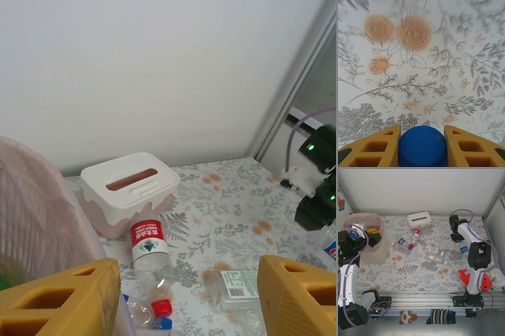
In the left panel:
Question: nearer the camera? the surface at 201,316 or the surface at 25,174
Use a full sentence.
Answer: Of the surface at 201,316 and the surface at 25,174, the one in front from the camera's view is the surface at 25,174.

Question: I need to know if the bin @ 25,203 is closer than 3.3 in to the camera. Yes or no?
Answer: no

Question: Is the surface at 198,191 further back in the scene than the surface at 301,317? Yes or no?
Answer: yes

